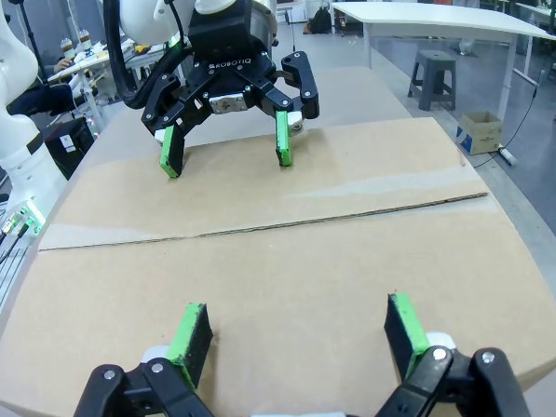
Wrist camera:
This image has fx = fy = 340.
Operator: Camera distance of pixel (215,327)?
[A] 6 in
[B] 3 in
Robot: [A] 6 in
Operator: From this vantage point, how far off is pixel (431,292)?
[A] 3 in
[B] 5 in
Robot: [B] 5 in
Operator: Estimate depth: pixel (434,242).
[A] 14 in
[B] 6 in
Robot: [B] 6 in
Operator: How far does the camera sit from pixel (281,387)?
[A] 5 in
[B] 1 in
[C] 2 in
[D] 10 in
Robot: [A] 5 in
Operator: Pixel (391,317) vs pixel (371,84), which is nearer the lens?
[A] pixel (371,84)
[B] pixel (391,317)
Robot: [B] pixel (391,317)
